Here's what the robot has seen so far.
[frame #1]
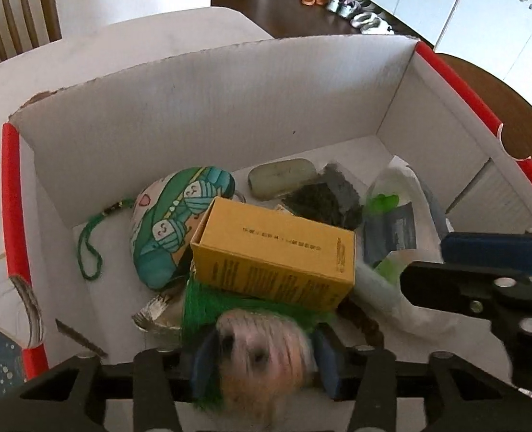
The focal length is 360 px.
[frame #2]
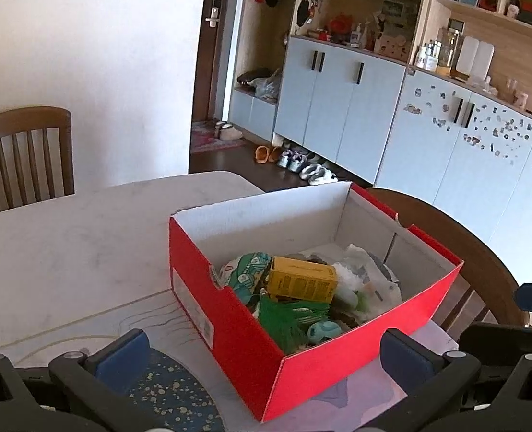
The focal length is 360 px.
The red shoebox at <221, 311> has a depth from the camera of 310 mm.
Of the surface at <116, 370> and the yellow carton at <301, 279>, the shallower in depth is the surface at <116, 370>.
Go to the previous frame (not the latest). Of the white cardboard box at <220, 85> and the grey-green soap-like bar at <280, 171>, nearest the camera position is the white cardboard box.
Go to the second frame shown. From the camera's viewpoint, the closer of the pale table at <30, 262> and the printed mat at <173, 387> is the printed mat.
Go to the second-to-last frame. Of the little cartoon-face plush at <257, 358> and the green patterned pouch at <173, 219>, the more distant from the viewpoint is the green patterned pouch.
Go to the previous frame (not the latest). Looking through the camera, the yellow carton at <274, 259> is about 149 mm away.
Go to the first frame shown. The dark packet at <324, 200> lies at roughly 230 mm from the camera.
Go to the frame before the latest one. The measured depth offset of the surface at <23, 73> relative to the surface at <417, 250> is 135 mm.
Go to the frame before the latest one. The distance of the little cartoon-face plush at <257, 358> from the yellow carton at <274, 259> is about 41 mm.
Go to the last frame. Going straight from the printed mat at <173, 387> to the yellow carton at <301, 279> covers 170 mm.
